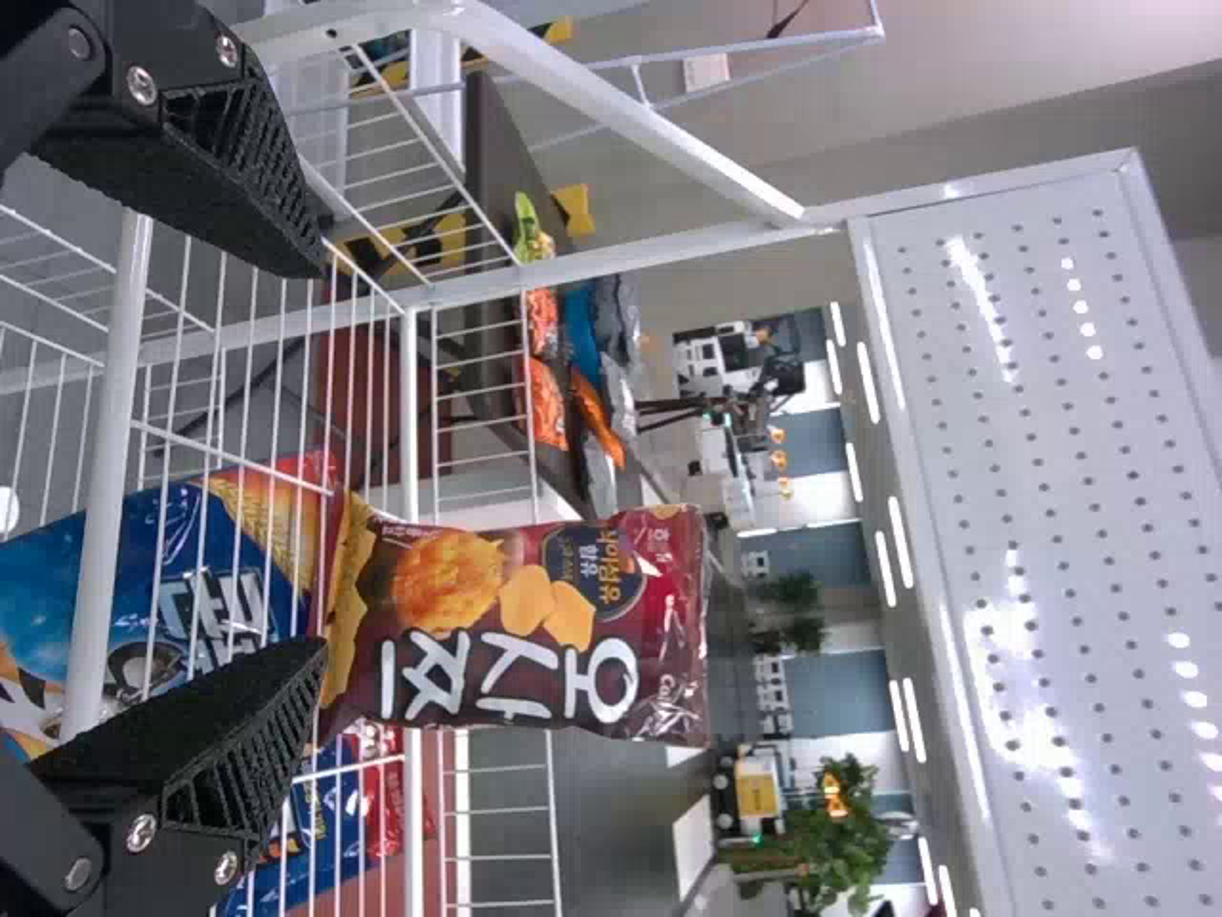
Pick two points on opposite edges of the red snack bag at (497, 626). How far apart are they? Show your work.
Actual size ≈ 22.9 cm
Edge pixels: (337, 626), (703, 626)
Size in pixels = 703 − 337 = 366 px
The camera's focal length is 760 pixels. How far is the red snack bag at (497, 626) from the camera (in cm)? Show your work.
Distance from the camera = focal length × actual size ÷ size in pixels = 760 × 22.9 ÷ 366 = 47.6 cm
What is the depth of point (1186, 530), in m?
0.424
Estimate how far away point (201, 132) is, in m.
0.112
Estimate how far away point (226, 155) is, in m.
0.116
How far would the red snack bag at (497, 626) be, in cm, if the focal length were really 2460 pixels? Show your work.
Distance from the camera = focal length × actual size ÷ size in pixels = 2460 × 22.9 ÷ 366 = 153.9 cm
